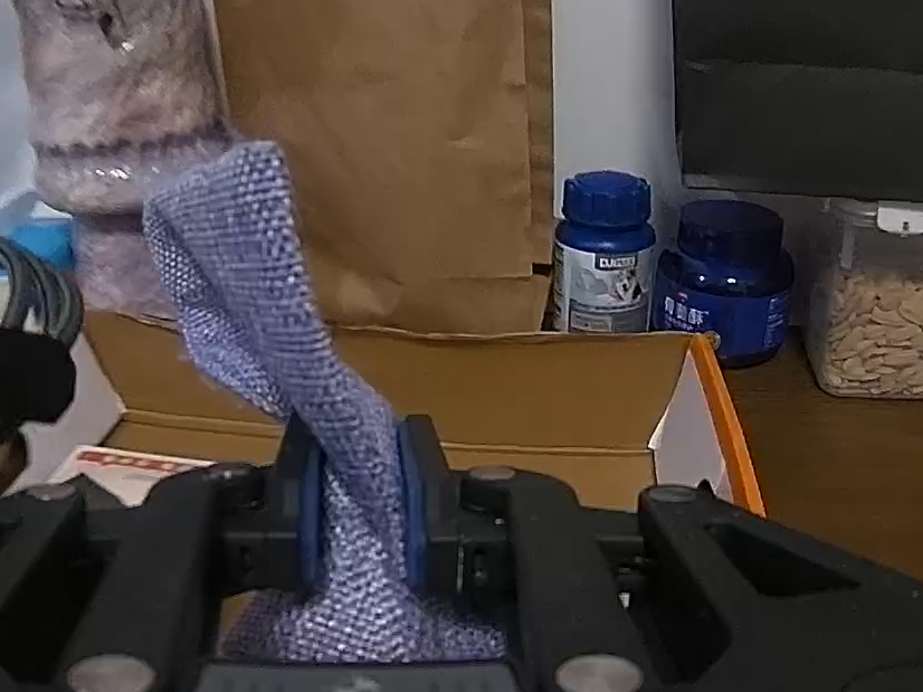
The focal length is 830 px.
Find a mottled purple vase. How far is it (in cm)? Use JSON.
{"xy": [117, 64], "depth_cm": 48.5}
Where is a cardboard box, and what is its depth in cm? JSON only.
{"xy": [608, 411], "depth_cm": 39.0}
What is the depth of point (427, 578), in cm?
9.0
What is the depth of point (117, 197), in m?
0.510
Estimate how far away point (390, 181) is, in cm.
49.3
